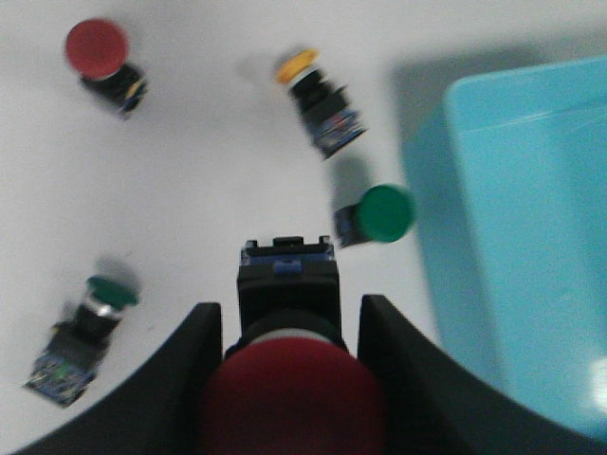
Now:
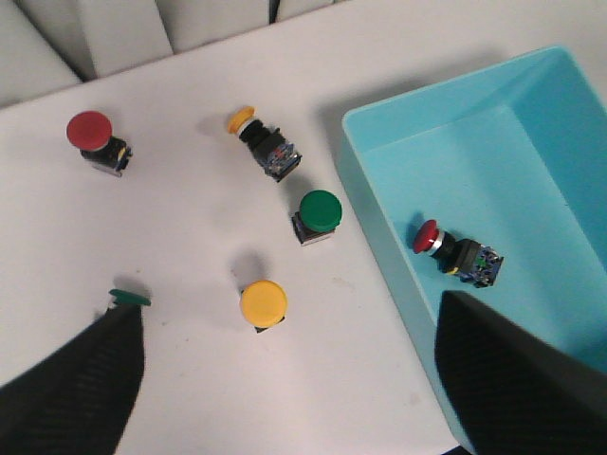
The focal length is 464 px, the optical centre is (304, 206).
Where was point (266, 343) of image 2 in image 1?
hidden
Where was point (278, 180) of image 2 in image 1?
[327, 156]
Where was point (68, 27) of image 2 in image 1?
out of view
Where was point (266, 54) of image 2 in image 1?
out of view
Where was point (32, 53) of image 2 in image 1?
out of view
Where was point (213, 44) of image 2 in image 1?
out of view
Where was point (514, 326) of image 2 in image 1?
on the gripper
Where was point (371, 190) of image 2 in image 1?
[464, 201]
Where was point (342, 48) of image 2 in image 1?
out of view
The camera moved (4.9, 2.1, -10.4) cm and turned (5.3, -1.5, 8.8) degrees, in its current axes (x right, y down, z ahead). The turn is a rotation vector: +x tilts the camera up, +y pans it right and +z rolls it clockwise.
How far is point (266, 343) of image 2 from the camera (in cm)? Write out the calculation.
In image 1: hidden, so can't triangulate
Depth by eye ≈ 43.8 cm
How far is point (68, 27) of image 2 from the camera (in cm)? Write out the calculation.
In image 1: out of view, so can't triangulate
Depth by eye ≈ 44.8 cm
